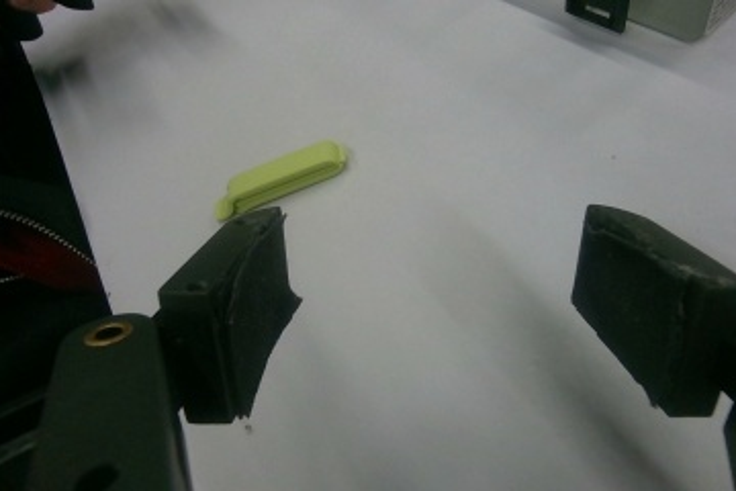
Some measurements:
Prompt: The small yellow-green clip seen at (311, 164) — depth, in inches? No need to be exact.
Response: 7 in

